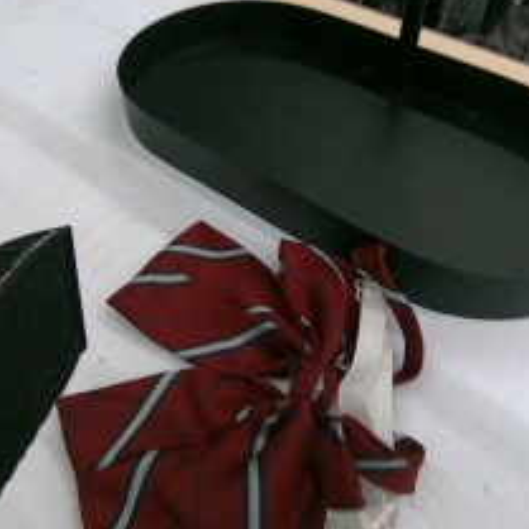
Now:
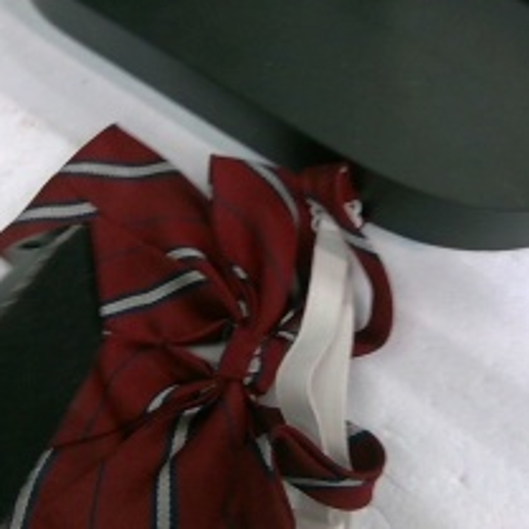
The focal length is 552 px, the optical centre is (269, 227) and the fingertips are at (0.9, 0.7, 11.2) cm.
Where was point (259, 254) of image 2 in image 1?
[318, 309]
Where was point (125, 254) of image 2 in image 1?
[212, 311]
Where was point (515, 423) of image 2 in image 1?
[524, 447]
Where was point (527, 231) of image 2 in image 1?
[520, 301]
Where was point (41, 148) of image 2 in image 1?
[144, 236]
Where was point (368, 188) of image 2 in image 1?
[399, 265]
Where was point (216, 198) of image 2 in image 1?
[285, 270]
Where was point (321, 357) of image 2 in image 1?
[372, 378]
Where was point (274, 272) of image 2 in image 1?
[331, 322]
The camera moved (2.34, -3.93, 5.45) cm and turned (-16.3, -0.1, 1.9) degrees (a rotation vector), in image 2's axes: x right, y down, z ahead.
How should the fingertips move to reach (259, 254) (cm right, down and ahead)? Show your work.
Same point in image 1: (318, 309)
Lens distortion: small
Corrected for the turn = (318, 309) rotated by (16.3, 0.1, -1.9) degrees = (319, 149)
Parallax in y = 149 - 254 = -105 px
Pixels from centre = 149 - 227 = -78 px
Depth = (focal length * move down - pixels from centre * move ahead) / parallax = (552 * (-3.93) - (-78) * 5.45) / (-105) = (-2169.36 - (-425.1)) / (-105) = -1744.26 / (-105) = 16.6 cm
Right of the camera = (x - centre x) * depth / focal length = (259 - 269) * 16.6 / 552 = -0.3 cm
Down from the camera = (y - centre y) * depth / focal length = (254 - 227) * 16.6 / 552 = 0.8 cm
From the fingertips = (right, down, depth) - fingertips = (-0.3, 0.8, 16.6) - (0.9, 0.7, 11.2) = (-1.2, 0.1, 5.4) cm
If I closed now, would that point be between the fingertips? no
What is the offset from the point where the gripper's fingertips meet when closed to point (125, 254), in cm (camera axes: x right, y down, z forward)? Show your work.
Same point in image 1: (212, 311)
Lens distortion: small
Corrected for the turn = (212, 311) rotated by (16.3, 0.1, -1.9) degrees = (213, 155)
Parallax in y = 155 - 254 = -99 px
Pixels from centre = 155 - 227 = -72 px
Depth = (focal length * move down - pixels from centre * move ahead) / parallax = (552 * (-3.93) - (-72) * 5.45) / (-99) = (-2169.36 - (-392.4)) / (-99) = -1776.96 / (-99) = 17.9 cm
Right of the camera = (x - centre x) * depth / focal length = (125 - 269) * 17.9 / 552 = -4.7 cm
Down from the camera = (y - centre y) * depth / focal length = (254 - 227) * 17.9 / 552 = 0.9 cm
From the fingertips = (right, down, depth) - fingertips = (-4.7, 0.9, 17.9) - (0.9, 0.7, 11.2) = (-5.6, 0.2, 6.7) cm
If I closed now, would that point be between the fingertips? no
